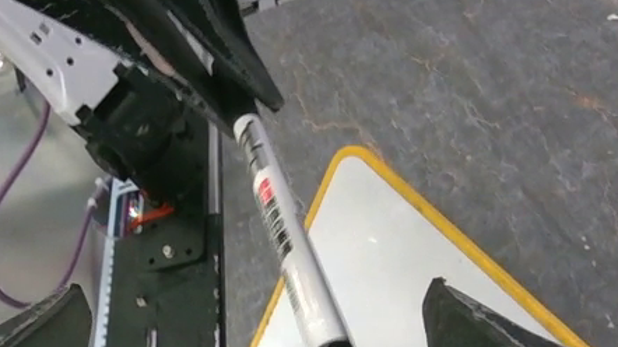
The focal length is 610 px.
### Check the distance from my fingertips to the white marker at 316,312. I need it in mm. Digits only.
16

